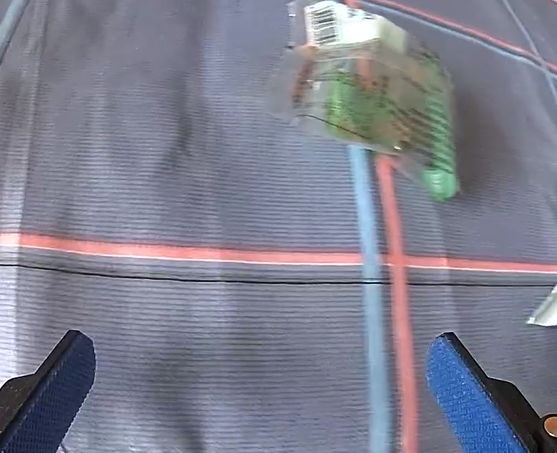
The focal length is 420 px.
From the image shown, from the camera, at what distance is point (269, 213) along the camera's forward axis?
15.2 centimetres

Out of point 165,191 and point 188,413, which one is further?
point 165,191

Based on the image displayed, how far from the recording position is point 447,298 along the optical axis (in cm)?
15.7

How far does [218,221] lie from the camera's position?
0.146 metres

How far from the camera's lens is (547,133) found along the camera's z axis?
22.1 cm

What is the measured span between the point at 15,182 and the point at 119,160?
1.58 inches

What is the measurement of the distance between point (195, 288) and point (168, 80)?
88 millimetres

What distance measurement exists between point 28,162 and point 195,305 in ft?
0.267

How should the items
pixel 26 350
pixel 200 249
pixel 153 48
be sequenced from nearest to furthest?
pixel 26 350, pixel 200 249, pixel 153 48

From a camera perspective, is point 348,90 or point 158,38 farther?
point 158,38

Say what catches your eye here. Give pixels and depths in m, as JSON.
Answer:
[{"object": "plaid bedsheet", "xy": [131, 133], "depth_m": 0.150}]

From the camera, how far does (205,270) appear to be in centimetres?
13.8

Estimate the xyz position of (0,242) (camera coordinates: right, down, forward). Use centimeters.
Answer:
(-9.4, 0.6, 12.1)

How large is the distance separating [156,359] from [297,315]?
48mm

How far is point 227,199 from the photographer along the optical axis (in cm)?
15.0

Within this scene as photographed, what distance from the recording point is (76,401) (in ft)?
0.301

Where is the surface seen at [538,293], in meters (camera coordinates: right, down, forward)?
(0.123, 0.032, 0.171)

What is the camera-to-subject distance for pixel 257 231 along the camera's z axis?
0.148m
